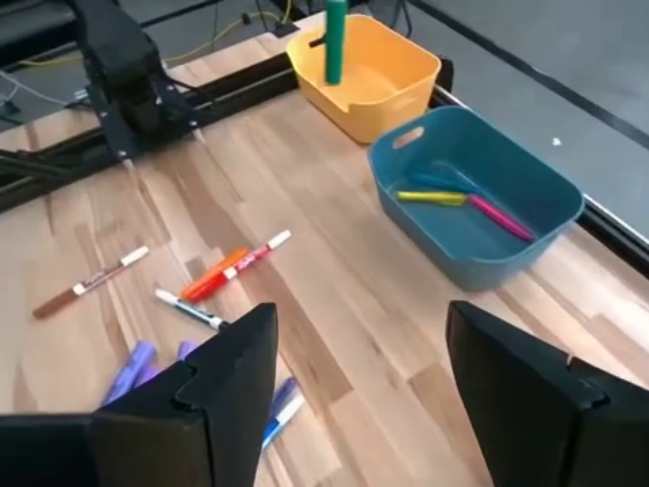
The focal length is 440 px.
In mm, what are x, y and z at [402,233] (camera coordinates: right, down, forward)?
(91, -12, 514)

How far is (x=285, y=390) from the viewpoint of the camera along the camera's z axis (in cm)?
41.1

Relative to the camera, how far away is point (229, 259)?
1.646ft

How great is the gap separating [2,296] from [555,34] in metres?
2.74

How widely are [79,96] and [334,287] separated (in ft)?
1.84

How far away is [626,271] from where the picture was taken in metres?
0.46

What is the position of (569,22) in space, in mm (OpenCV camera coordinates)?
(1363, -1228, 2408)

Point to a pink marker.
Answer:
(503,219)

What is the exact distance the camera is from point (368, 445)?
380mm

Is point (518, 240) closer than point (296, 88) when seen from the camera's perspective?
Yes

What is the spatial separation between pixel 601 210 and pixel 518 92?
1857mm

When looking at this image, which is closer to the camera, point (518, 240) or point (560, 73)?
point (518, 240)

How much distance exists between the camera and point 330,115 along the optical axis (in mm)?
629

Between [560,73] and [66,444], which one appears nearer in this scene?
[66,444]

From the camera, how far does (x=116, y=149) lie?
61.1cm

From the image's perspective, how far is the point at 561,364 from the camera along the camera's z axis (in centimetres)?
7.1

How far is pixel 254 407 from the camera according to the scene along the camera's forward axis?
8.3cm

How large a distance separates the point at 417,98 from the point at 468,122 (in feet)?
0.29
